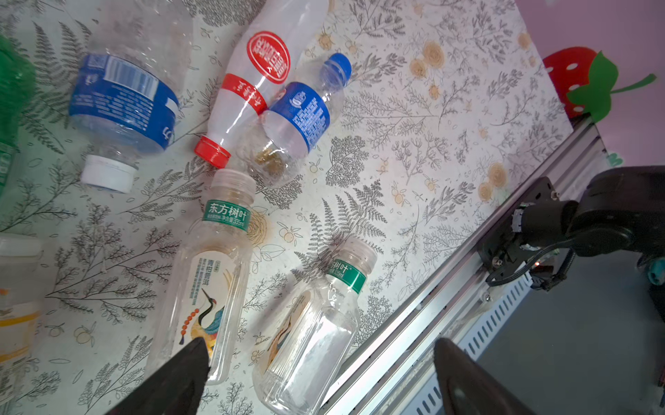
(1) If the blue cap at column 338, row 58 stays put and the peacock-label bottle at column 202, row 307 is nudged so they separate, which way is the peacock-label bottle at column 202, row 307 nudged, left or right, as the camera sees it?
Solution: left
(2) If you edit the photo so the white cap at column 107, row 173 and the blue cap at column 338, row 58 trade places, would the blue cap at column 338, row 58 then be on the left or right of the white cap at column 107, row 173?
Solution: left
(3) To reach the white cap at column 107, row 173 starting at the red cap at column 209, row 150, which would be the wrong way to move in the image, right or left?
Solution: right
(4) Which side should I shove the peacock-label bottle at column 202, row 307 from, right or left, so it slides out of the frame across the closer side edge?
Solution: right
